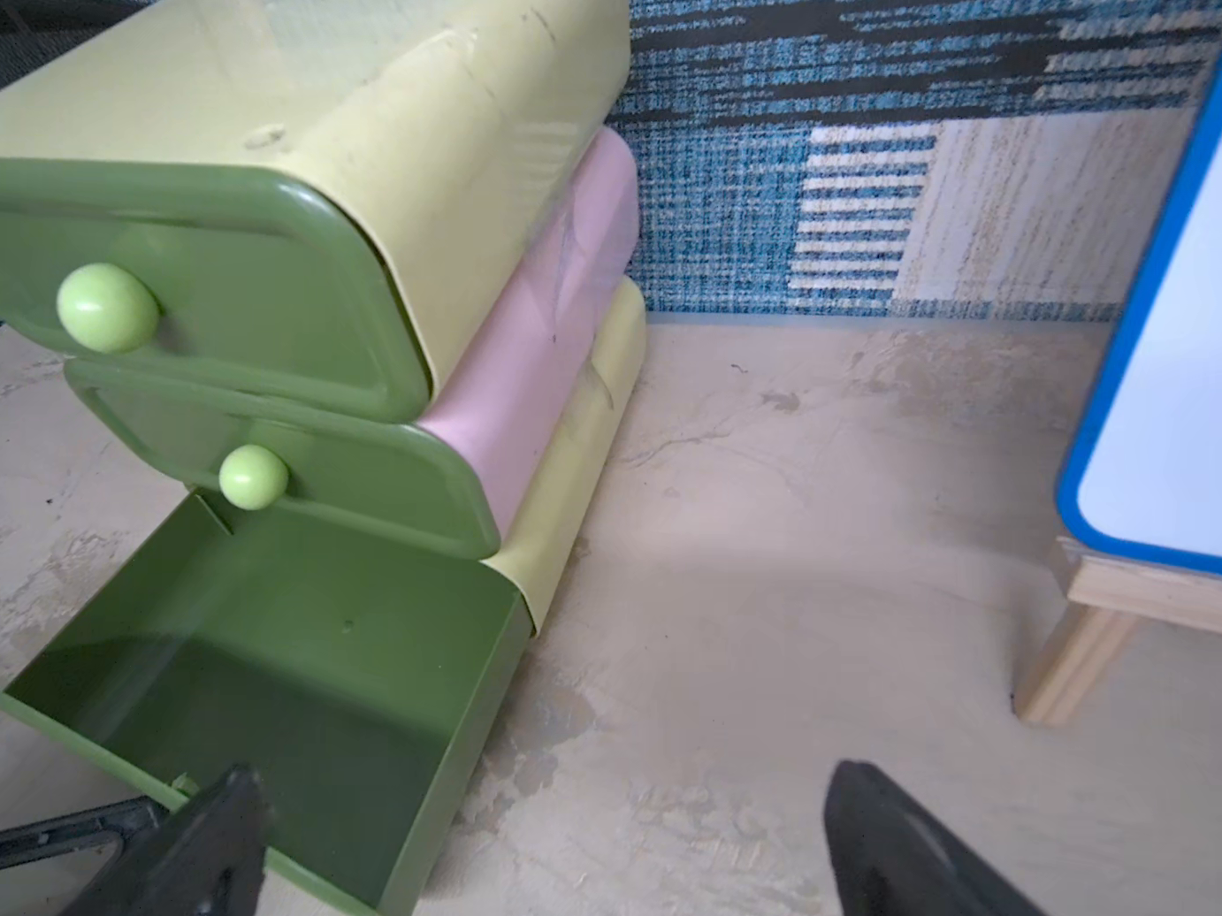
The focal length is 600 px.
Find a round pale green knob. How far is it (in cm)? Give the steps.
Position in the image: (107, 306)
Opposite edges: (75, 340), (137, 278)
Size in pixels = sqrt((137 - 75)**2 + (340 - 278)**2) = 88 px
True size ~ 2.4 cm
Distance = focal length * true size / size in pixels = 600 * 2.4 / 88 = 16.4 cm
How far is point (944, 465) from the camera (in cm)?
32.4
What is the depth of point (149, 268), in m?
0.171
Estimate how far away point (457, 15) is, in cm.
17.7
